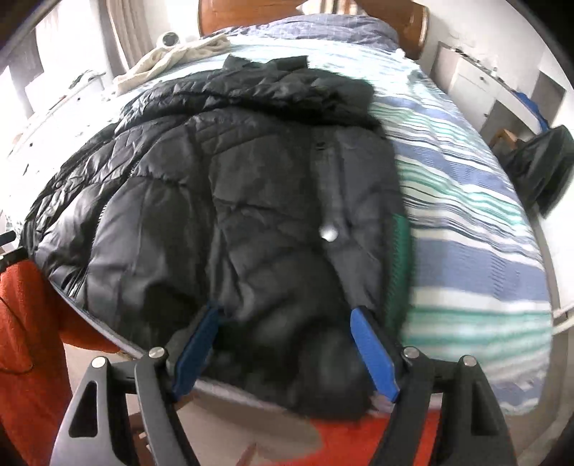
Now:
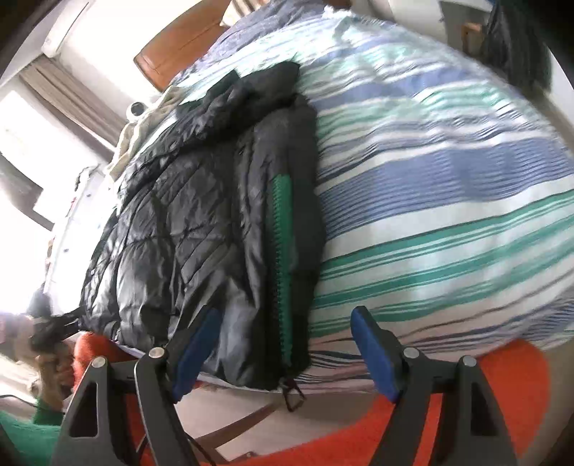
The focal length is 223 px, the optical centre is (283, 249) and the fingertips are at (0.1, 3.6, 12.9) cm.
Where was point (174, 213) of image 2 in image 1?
[223, 171]
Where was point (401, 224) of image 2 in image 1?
[461, 298]
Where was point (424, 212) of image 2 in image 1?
[473, 294]
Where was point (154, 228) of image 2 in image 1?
[188, 175]
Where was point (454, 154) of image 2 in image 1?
[491, 257]
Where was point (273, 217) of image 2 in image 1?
[392, 256]
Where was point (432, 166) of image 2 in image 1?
[479, 260]
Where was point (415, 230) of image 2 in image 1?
[467, 306]
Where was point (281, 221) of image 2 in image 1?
[402, 265]
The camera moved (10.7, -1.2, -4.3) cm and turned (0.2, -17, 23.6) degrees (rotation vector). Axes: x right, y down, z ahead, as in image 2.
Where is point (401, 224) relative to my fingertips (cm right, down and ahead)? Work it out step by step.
Same point in image 1: (461, 298)
Lens distortion: too large to triangulate
Estimated depth: about 13.4 cm
Right of the camera: about 8.0 cm
Down from the camera: about -1.7 cm
Offset = (right, down, depth) - fingertips = (8.0, -1.7, 13.4) - (0.1, 3.6, 12.9) = (7.9, -5.3, 0.5) cm
If I closed now, would that point be between the fingertips? no
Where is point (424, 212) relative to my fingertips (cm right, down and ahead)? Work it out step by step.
Same point in image 1: (473, 294)
Lens distortion: too large to triangulate
Estimated depth: about 12.9 cm
Right of the camera: about 9.6 cm
Down from the camera: about -2.6 cm
Offset = (right, down, depth) - fingertips = (9.6, -2.6, 12.9) - (0.1, 3.6, 12.9) = (9.5, -6.2, 0.0) cm
If I closed now, would that point be between the fingertips? no
